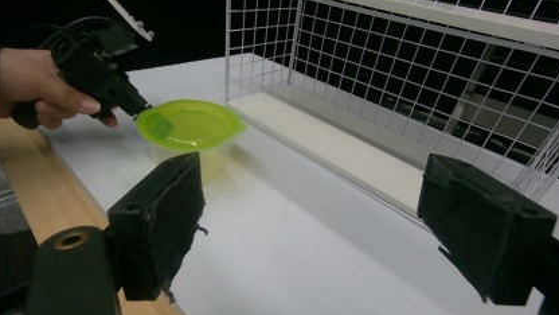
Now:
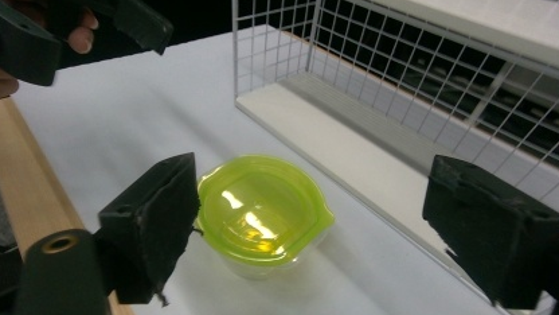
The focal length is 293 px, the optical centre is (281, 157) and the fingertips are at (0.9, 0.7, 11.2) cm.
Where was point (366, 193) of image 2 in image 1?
[347, 169]
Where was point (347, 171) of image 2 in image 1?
[329, 153]
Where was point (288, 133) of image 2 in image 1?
[275, 126]
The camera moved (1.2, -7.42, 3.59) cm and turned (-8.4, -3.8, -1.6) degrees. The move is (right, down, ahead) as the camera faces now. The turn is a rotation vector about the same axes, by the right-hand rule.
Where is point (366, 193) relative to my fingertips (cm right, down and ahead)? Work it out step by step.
Match in image 1: (347, 169)
Lens distortion: small
With the camera's turn undone = (347, 169) rotated by (8.4, 3.8, 1.6) degrees = (368, 128)
Parallax in y = 128 - 193 = -65 px
Pixels from centre = 128 - 157 = -29 px
Depth = (focal length × move down - pixels from centre × move ahead) / parallax = (293 × (-7.42) - (-29) × 3.59) / (-65) = (-2174.06 - (-104.11)) / (-65) = -2069.95 / (-65) = 31.8 cm
Right of the camera = (x - centre x) × depth / focal length = (366 - 281) × 31.8 / 293 = 9.2 cm
Down from the camera = (y - centre y) × depth / focal length = (193 - 157) × 31.8 / 293 = 3.9 cm
From the fingertips = (right, down, depth) - fingertips = (9.2, 3.9, 31.8) - (0.9, 0.7, 11.2) = (8.3, 3.2, 20.6) cm
Between the fingers? no
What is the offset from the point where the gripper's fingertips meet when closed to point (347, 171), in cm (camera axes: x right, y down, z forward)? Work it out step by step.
Match in image 1: (329, 153)
Lens distortion: small
With the camera's turn undone = (329, 153) rotated by (8.4, 3.8, 1.6) degrees = (351, 111)
Parallax in y = 111 - 171 = -60 px
Pixels from centre = 111 - 157 = -46 px
Depth = (focal length × move down - pixels from centre × move ahead) / parallax = (293 × (-7.42) - (-46) × 3.59) / (-60) = (-2174.06 - (-165.14)) / (-60) = -2008.92 / (-60) = 33.5 cm
Right of the camera = (x - centre x) × depth / focal length = (347 - 281) × 33.5 / 293 = 7.5 cm
Down from the camera = (y - centre y) × depth / focal length = (171 - 157) × 33.5 / 293 = 1.6 cm
From the fingertips = (right, down, depth) - fingertips = (7.5, 1.6, 33.5) - (0.9, 0.7, 11.2) = (6.6, 0.9, 22.3) cm
Between the fingers? no
